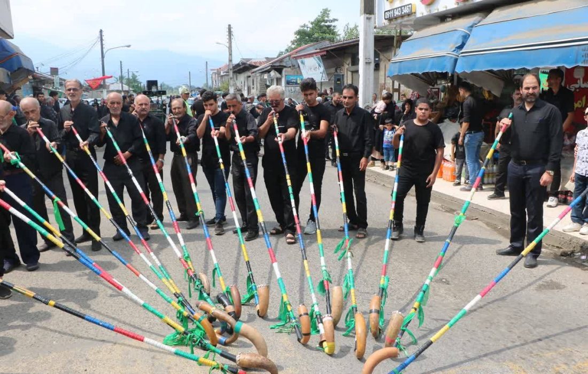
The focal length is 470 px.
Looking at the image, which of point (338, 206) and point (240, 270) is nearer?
point (240, 270)

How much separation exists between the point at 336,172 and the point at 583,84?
537cm

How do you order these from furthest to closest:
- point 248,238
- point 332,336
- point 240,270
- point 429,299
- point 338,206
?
point 338,206 > point 248,238 > point 240,270 > point 429,299 > point 332,336

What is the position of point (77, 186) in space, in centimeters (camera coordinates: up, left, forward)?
(0, 288, 632)

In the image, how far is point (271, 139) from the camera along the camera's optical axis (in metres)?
6.27

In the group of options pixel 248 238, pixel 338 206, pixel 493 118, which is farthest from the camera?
pixel 493 118

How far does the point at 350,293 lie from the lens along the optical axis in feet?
13.2

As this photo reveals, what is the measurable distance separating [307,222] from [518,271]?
2746 mm

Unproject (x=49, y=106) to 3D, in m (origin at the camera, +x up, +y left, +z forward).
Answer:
(2.50, 7.54, 14.64)

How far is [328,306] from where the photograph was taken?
12.5ft

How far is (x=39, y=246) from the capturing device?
20.4ft

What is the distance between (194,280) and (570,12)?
22.6ft

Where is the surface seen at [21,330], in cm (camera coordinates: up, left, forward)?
(-122, 230, 402)

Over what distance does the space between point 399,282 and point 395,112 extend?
6969 mm

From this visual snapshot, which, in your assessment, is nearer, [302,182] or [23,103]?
[23,103]

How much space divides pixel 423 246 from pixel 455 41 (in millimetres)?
5330

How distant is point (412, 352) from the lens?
11.7ft

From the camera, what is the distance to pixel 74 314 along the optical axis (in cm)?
342

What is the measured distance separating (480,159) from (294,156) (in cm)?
463

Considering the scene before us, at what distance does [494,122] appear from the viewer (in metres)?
9.60

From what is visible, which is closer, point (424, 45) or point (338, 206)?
point (338, 206)

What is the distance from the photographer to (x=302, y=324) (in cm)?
355

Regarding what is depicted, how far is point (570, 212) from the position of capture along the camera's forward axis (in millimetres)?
6828
